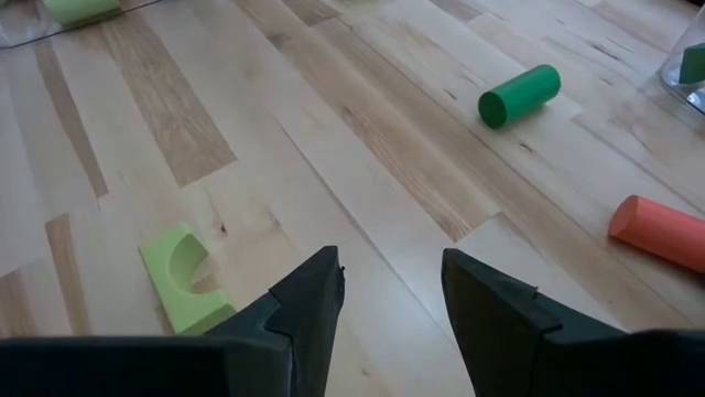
If you pan a magnifier upward starting at the photo's bottom edge, which of the green cylinder at column 508, row 103 or the green arch block at column 174, row 253 does it pass over first?
Options: the green arch block | the green cylinder
Answer:
the green arch block
In a mirrored, selfie-style preview of this shot, which way from the green cylinder at column 508, row 103 is the orange cylinder at column 662, row 231: right or left?
Options: left | right
Answer:
left
From the camera's viewpoint, would 'go left of the orange cylinder at column 662, row 231' be a good hint for finding the green cylinder at column 508, row 103?
Options: yes | no
Answer:
yes
